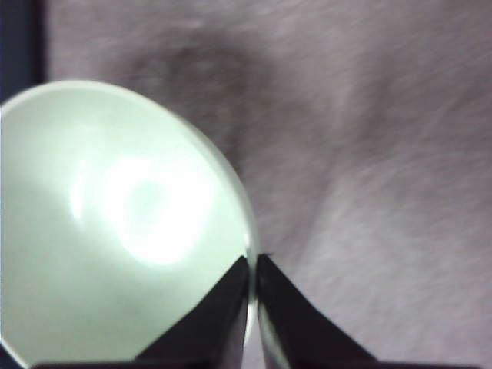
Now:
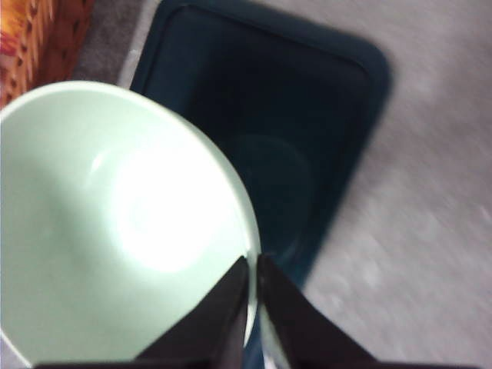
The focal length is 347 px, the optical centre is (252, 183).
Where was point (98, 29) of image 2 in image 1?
out of view
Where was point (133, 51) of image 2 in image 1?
out of view
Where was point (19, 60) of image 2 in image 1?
out of view
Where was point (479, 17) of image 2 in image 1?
out of view
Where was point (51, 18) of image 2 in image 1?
out of view
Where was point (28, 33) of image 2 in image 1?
out of view
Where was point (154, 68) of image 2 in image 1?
out of view
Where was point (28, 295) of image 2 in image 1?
out of view
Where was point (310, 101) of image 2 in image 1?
out of view
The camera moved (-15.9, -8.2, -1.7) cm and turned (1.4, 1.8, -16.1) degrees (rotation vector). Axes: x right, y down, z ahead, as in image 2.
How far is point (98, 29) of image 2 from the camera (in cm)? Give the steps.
Match in image 1: out of view, so can't triangulate
Depth ~ 24.8 cm
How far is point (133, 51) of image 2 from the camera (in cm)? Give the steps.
Match in image 1: out of view, so can't triangulate
Depth ~ 24.2 cm
